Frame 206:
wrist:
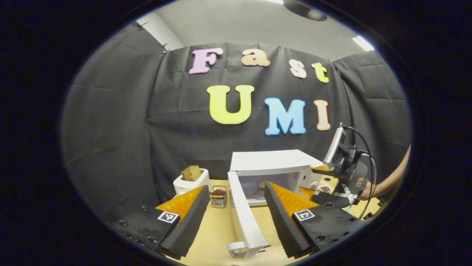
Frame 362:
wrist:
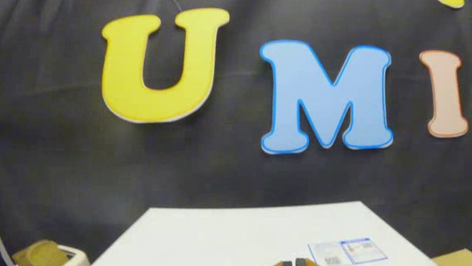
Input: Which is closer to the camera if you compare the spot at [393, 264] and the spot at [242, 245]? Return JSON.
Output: {"answer": "spot at [393, 264]"}
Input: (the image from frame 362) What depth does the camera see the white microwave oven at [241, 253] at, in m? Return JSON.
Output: {"answer_m": 0.312}
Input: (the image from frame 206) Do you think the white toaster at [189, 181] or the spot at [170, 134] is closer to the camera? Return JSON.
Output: {"answer": "white toaster at [189, 181]"}
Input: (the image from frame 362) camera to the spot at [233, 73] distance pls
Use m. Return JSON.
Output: {"answer_m": 0.655}
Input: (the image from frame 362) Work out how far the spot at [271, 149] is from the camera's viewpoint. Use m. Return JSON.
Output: {"answer_m": 0.644}
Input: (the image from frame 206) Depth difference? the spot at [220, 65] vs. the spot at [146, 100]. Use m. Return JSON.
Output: {"answer_m": 0.163}
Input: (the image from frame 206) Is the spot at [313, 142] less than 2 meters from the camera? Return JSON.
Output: {"answer": true}
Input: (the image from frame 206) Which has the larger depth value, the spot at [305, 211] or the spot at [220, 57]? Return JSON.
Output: {"answer": "spot at [220, 57]"}
